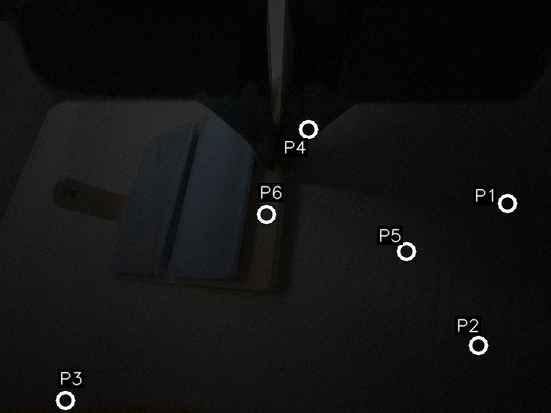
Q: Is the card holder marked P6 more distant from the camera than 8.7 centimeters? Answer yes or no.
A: Yes
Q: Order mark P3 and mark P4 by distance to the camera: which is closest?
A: Mark P4
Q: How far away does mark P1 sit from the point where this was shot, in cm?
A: ~8.8 centimeters
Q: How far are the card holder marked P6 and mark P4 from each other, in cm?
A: ~5.6 centimeters
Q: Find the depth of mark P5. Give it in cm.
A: ~10.2 centimeters
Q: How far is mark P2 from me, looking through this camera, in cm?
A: ~8.3 centimeters
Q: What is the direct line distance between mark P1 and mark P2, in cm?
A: ~3.7 centimeters
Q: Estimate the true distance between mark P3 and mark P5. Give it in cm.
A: ~24.3 centimeters
